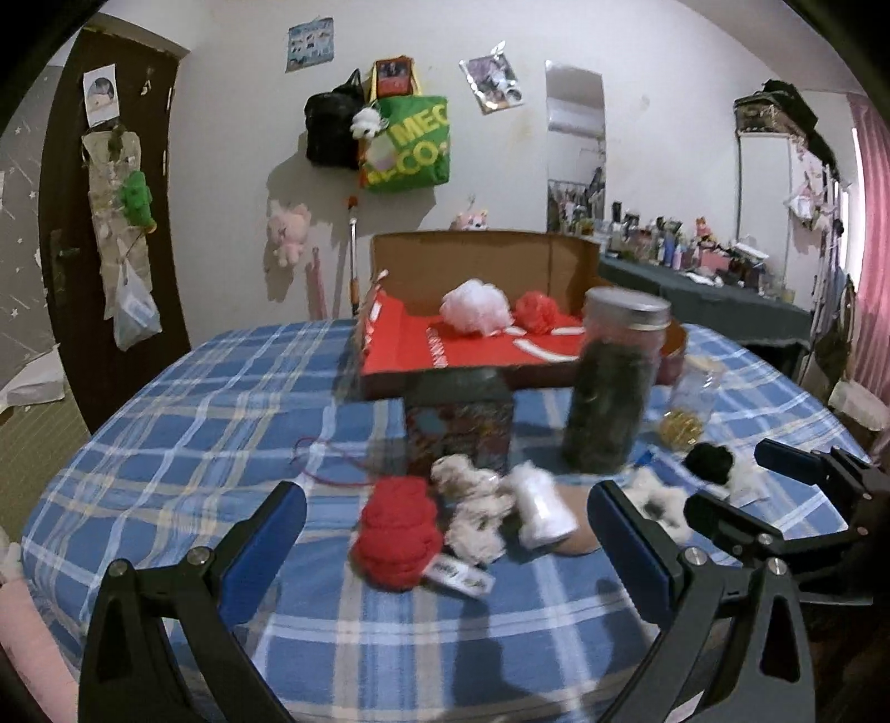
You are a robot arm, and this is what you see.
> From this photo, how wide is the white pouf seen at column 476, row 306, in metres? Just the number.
0.088
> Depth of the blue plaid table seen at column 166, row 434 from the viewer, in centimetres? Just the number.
25.6
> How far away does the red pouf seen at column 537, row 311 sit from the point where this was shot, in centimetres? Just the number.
46.4
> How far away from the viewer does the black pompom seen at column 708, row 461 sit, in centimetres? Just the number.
19.3
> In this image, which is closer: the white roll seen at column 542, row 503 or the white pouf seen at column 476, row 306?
white roll
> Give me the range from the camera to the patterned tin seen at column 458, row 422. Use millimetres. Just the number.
203
